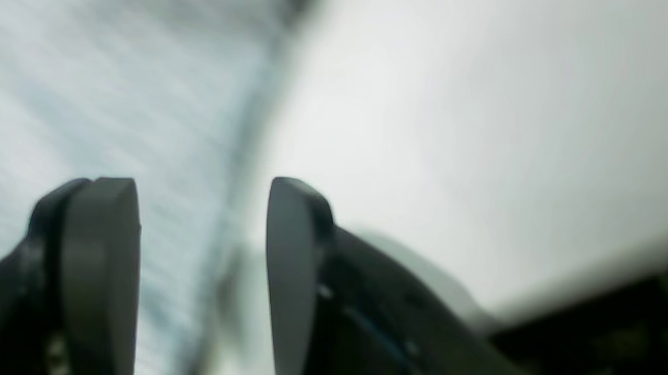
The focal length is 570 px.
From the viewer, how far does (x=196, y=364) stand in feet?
0.507

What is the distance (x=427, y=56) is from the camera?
0.145 meters

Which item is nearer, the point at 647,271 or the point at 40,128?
the point at 647,271

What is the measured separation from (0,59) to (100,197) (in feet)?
0.449

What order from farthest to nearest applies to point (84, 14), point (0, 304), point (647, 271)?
point (84, 14)
point (647, 271)
point (0, 304)

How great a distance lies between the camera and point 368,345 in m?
0.077

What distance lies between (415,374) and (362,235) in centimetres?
7.8

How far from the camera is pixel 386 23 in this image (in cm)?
14.9

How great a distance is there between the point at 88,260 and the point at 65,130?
0.114 m

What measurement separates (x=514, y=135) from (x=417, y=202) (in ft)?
0.083

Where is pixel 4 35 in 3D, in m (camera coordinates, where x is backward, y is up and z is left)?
(-0.190, 0.054, 0.116)

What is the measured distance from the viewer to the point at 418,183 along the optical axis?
0.142 metres

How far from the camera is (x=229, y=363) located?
0.152m

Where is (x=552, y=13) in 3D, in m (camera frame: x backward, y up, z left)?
(-0.138, 0.037, -0.046)

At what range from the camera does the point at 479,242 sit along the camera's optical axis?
5.36 inches

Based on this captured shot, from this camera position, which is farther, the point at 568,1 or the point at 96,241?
the point at 568,1

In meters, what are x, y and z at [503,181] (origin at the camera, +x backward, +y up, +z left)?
(-0.136, 0.001, -0.037)

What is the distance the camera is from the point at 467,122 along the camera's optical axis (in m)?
0.141

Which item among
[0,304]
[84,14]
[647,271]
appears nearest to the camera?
[0,304]

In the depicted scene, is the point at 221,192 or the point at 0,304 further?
the point at 221,192

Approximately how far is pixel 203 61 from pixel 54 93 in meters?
0.058

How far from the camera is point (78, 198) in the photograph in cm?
8.8

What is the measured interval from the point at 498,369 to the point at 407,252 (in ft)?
0.235
